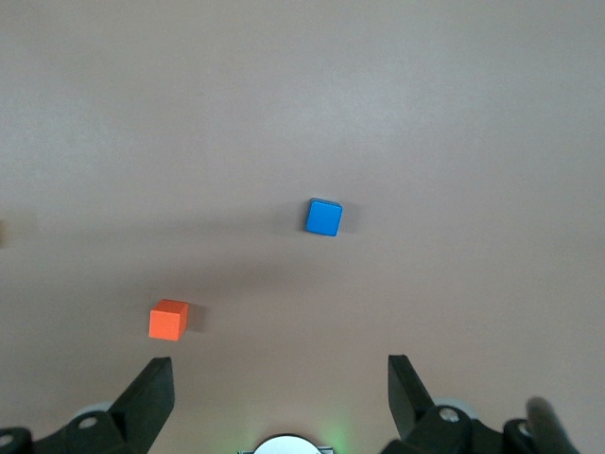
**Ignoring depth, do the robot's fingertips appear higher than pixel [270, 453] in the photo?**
Yes.

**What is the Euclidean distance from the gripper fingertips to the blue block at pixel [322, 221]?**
Distance is 425 millimetres.

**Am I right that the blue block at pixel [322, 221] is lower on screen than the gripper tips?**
No.

